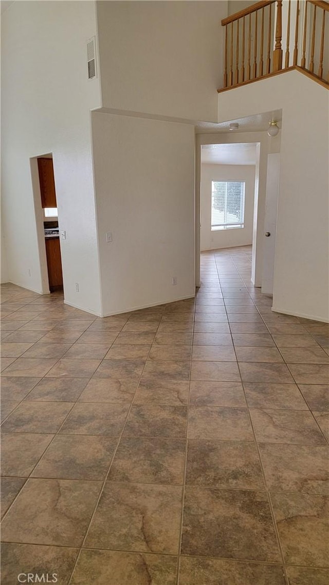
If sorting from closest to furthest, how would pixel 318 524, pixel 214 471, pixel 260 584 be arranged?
1. pixel 260 584
2. pixel 318 524
3. pixel 214 471

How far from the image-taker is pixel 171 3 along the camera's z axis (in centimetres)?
472

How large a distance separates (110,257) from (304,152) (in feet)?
8.83

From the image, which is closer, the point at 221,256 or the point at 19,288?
the point at 19,288

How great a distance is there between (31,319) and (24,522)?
3.56 meters

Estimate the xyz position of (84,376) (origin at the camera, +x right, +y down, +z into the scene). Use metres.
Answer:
(-0.72, 0.75, 3.43)

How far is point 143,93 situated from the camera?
4613 mm

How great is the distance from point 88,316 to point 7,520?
3437mm

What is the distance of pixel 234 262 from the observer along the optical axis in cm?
938

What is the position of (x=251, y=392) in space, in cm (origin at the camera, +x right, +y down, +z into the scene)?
(70, 80, 308)

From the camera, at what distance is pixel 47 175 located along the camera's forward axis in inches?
249

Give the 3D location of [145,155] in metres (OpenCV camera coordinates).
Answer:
(-0.25, -1.81, 5.05)

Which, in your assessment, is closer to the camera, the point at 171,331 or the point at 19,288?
the point at 171,331

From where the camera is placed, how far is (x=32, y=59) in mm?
5438

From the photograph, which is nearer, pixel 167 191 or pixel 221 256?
pixel 167 191

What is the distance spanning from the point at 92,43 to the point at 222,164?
25.2 ft

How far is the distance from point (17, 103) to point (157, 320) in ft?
13.7

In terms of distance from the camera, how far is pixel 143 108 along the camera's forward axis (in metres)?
4.65

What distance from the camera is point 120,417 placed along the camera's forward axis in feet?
9.06

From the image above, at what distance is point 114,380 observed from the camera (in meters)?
3.33

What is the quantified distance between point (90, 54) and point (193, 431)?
4.09 meters

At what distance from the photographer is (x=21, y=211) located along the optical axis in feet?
21.3

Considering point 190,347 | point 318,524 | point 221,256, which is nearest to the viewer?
point 318,524
